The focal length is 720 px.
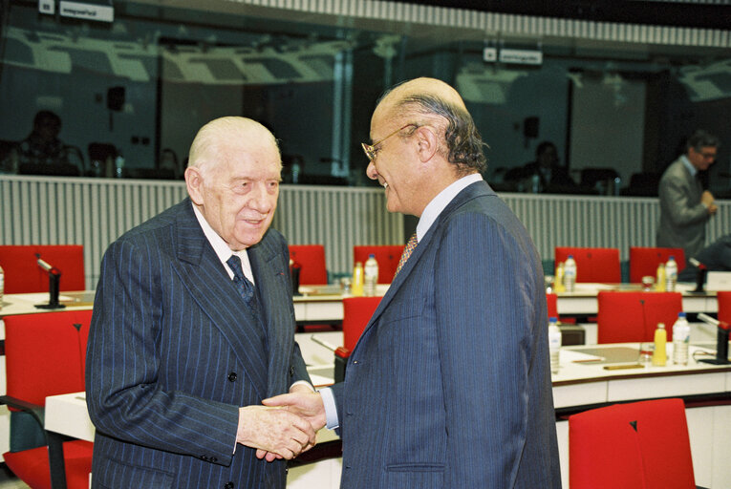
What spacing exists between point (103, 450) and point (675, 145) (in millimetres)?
10494

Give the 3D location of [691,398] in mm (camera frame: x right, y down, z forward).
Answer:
(1603, 759, 3559)

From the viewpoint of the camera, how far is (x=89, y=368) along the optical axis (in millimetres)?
1671

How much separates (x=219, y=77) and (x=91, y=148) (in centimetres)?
199

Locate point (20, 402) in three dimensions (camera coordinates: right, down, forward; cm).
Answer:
(-135, 62, 283)

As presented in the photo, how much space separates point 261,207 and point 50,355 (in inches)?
68.5

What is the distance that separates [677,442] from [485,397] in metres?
1.21

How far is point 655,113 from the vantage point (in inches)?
423

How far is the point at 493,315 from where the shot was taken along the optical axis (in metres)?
1.37

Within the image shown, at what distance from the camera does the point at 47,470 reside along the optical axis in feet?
8.95

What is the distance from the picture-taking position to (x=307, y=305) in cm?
519

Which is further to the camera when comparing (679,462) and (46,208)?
(46,208)

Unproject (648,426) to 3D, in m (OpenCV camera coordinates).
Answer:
(0.86, 0.55, 2.20)

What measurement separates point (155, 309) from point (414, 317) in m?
0.63

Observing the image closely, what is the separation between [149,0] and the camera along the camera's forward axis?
29.3 feet

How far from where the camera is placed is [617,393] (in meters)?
3.35

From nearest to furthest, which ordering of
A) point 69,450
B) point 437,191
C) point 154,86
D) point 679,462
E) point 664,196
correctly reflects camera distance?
point 437,191
point 679,462
point 69,450
point 664,196
point 154,86

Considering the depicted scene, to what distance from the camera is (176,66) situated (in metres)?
9.57

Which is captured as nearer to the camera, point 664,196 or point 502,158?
point 664,196

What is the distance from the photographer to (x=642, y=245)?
1052 cm

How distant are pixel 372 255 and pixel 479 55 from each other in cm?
553

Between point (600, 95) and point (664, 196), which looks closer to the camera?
point (664, 196)

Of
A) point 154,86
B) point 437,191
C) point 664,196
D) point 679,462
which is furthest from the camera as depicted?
point 154,86
